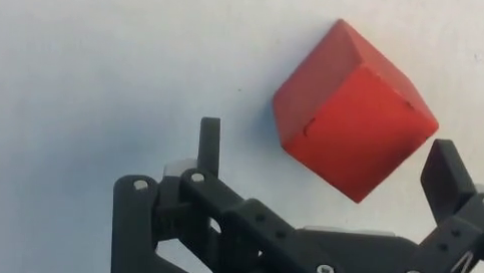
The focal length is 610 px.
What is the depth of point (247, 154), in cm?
31.8
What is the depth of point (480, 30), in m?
0.286
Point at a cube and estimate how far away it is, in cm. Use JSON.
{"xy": [352, 107], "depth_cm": 24.8}
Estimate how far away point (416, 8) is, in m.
0.278
